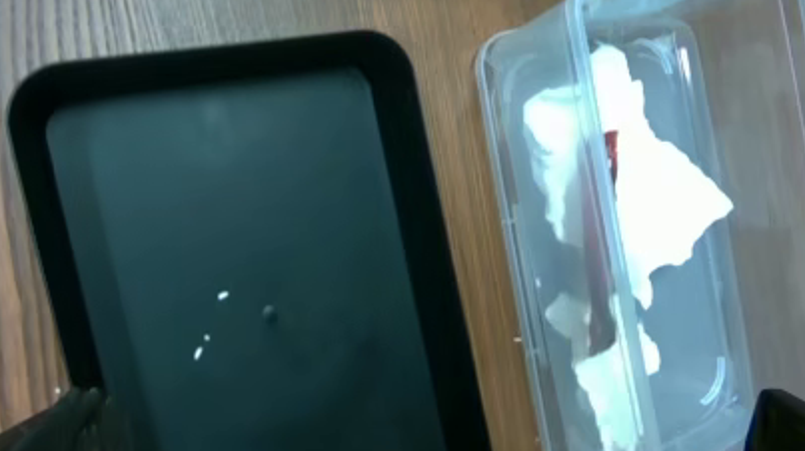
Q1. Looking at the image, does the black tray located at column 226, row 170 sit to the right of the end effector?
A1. nope

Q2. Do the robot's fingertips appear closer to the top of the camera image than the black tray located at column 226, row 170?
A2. Nope.

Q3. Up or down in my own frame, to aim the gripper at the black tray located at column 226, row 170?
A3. It's down.

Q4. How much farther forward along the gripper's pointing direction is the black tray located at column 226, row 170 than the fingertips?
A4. About 0.240 meters along the axis.

